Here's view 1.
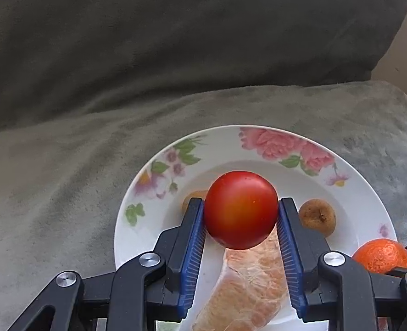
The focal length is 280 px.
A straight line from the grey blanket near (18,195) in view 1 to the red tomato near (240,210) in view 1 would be 18cm long.
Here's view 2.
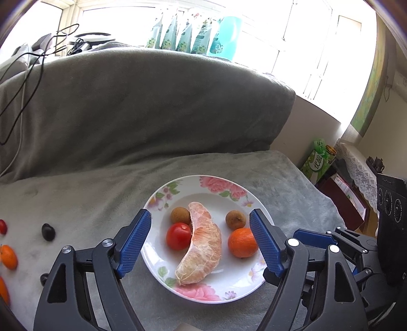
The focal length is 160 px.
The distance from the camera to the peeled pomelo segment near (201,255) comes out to 15cm.
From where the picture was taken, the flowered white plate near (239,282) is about 14cm away.
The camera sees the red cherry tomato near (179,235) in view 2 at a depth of 16cm.
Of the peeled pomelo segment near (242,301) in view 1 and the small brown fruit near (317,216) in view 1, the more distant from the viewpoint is the small brown fruit.
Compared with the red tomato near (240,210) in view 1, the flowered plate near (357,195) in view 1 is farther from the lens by 8cm.
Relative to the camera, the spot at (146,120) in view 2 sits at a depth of 25cm.
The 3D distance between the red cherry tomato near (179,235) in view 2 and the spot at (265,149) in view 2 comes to 39cm.
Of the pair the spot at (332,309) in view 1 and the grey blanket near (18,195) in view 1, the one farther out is the grey blanket near (18,195) in view 1.
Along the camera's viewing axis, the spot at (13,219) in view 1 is 17cm out.
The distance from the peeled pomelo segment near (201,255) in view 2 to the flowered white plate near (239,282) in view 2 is 6cm.
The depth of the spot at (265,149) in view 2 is 45cm.
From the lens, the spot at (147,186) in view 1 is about 17cm away.
